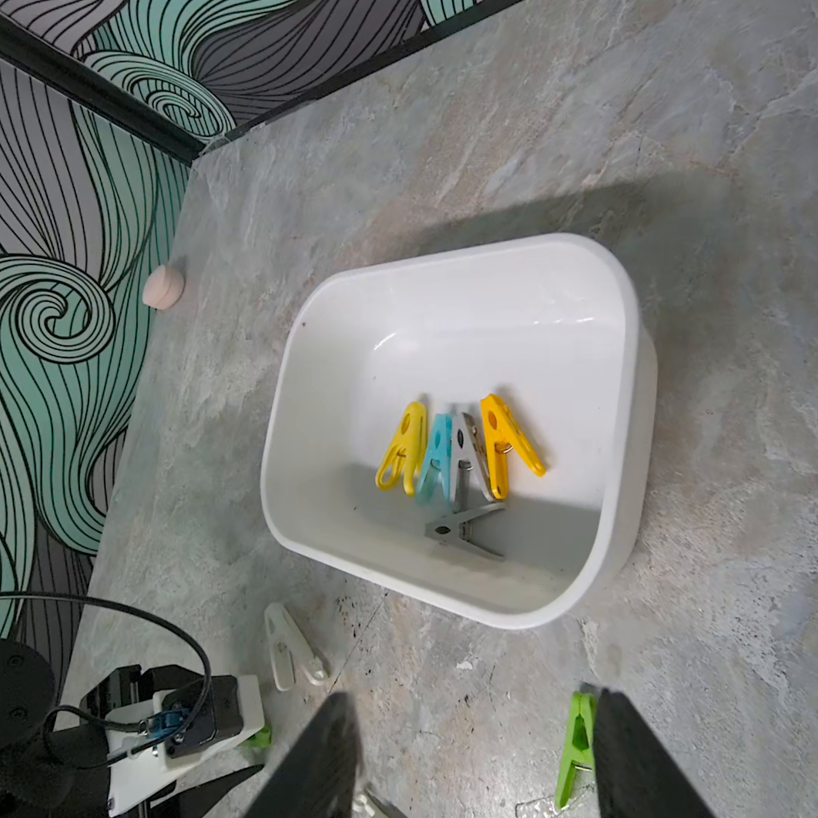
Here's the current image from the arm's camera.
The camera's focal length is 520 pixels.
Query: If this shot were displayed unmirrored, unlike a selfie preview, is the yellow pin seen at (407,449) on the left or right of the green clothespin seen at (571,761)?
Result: Left.
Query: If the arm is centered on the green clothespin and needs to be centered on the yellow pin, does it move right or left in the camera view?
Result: Left.
